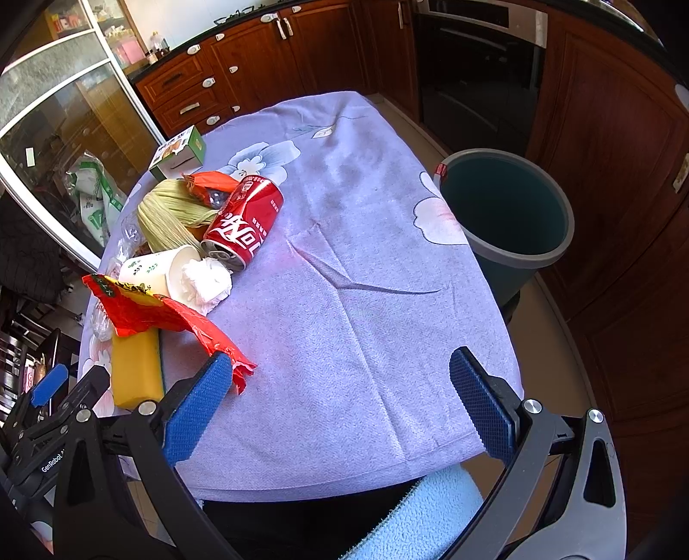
Camera distance of the cola can near [243, 224]?
24.3 centimetres
What distance separates the whole bin near [504, 241] from the cola can near [243, 224]?
52.1 centimetres
Q: distance between the surface at [280, 182] and the surface at [289, 411]?
27.5 centimetres
Tell me the distance between the surface at [474, 365] and the surface at [264, 365].
17.6 centimetres
Tell me if the whole bin near [504, 241] is nearer to the camera than 100 centimetres.
yes
If you measured straight from the surface at [424, 269] to the surface at [231, 477] with a ruler, what would you get?
24.9 centimetres
Checking: how far is the surface at [424, 269] from my camera right now?
22.7 centimetres
the depth at the surface at [289, 411]?
18.9 centimetres
